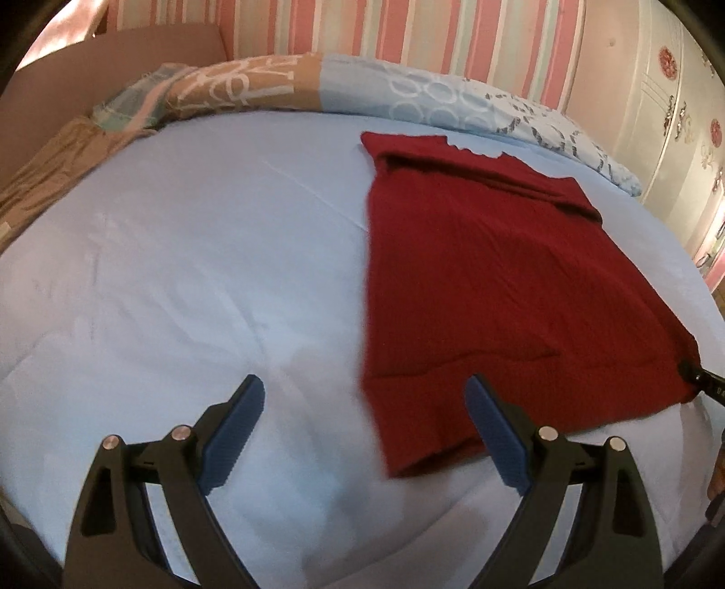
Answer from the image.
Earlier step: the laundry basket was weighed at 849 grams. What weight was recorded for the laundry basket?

849 grams

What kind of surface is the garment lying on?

A bed

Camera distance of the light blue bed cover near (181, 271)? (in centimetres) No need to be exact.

19 cm

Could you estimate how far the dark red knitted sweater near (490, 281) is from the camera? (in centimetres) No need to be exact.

20 cm

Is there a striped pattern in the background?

Yes, there is

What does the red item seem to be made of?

Knitted fabric

